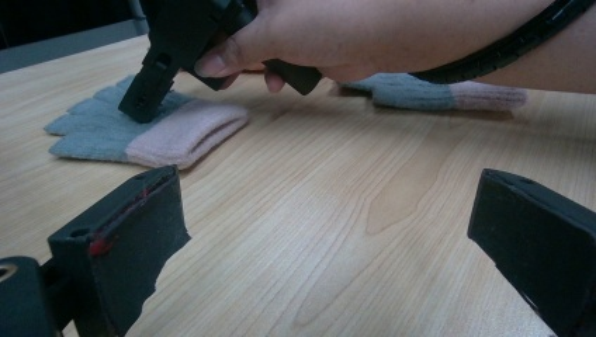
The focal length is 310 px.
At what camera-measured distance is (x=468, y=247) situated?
0.494ft

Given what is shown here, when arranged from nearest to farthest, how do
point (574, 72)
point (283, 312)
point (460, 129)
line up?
point (283, 312) → point (574, 72) → point (460, 129)

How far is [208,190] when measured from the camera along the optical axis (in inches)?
7.48

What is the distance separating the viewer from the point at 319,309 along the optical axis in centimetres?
12.9

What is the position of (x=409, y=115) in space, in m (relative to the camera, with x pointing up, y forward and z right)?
(0.044, 0.251, 0.092)

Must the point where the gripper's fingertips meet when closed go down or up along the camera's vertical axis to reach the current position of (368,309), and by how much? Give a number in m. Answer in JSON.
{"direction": "down", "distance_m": 0.052}

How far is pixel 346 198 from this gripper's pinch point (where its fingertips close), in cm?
7.0

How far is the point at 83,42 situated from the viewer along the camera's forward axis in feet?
4.500

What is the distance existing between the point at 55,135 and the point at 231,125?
0.495 ft

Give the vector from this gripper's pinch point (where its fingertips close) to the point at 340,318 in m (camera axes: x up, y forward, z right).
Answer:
(-0.054, 0.013, 0.008)

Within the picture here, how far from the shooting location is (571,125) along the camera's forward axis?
0.232 meters

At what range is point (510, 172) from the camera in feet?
0.635

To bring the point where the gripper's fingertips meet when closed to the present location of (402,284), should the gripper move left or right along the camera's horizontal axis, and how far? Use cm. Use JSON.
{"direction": "right", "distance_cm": 3.8}

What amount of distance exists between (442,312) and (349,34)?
155 mm

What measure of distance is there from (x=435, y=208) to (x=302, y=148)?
0.097 meters

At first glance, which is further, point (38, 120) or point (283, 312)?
point (38, 120)

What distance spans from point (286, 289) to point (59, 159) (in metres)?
0.201

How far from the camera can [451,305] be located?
0.422ft

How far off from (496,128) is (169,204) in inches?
9.59

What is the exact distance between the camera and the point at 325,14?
182 mm

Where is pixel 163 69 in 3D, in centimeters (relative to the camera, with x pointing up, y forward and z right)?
(6.5, 19.9, -8.8)

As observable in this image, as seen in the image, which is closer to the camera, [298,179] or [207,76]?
[298,179]

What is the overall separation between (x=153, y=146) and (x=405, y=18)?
176 millimetres

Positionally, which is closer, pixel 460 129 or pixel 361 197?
pixel 361 197

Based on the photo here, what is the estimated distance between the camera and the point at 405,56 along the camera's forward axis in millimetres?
189

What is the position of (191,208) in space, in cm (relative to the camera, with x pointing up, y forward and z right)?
(-2.3, 17.8, -6.2)

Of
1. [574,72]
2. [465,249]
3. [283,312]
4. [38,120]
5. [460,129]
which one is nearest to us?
[283,312]
